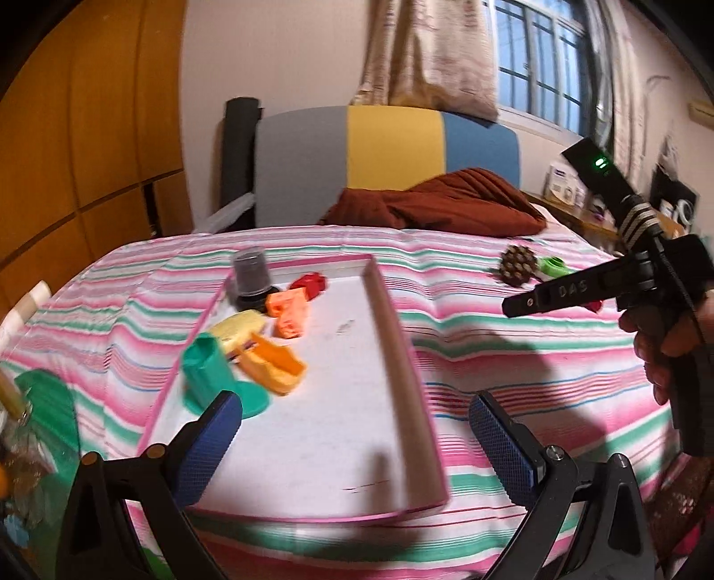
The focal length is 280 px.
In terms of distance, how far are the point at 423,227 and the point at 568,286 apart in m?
0.46

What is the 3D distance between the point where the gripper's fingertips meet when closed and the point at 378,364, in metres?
0.10

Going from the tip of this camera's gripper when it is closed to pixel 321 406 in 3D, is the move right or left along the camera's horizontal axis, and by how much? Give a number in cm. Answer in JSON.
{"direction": "left", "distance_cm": 2.4}

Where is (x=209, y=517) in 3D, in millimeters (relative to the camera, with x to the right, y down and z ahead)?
(-88, 124, 114)

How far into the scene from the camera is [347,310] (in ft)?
0.97

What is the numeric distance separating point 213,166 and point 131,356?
1321 mm

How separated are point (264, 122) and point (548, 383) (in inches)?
48.46

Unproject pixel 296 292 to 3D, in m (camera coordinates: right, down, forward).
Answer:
(-0.061, -0.020, 0.287)

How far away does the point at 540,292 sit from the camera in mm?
135

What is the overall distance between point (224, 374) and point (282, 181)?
991 millimetres

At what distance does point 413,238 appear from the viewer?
485mm

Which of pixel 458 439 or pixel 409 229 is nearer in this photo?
pixel 458 439

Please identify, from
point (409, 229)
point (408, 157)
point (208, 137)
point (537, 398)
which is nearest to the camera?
point (537, 398)

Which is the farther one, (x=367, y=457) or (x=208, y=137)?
(x=208, y=137)

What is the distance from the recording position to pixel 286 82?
36.56 inches

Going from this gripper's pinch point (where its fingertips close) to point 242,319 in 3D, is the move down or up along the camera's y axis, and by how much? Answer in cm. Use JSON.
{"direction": "up", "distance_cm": 2.8}

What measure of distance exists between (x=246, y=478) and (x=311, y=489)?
0.142 feet

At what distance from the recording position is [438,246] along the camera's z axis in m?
0.46

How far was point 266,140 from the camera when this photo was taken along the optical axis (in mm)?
912

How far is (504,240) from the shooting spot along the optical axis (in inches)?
20.30

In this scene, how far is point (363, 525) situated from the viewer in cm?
11.7

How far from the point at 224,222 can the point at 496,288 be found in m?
0.77

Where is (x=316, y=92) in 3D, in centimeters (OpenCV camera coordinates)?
(-18.1, -103.0, 97.2)

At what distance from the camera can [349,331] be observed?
0.878ft

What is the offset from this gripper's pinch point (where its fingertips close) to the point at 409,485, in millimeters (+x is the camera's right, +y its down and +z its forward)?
(34, 71, 10)

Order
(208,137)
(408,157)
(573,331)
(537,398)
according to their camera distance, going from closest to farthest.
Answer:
(537,398) → (573,331) → (408,157) → (208,137)

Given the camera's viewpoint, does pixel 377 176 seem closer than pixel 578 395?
No
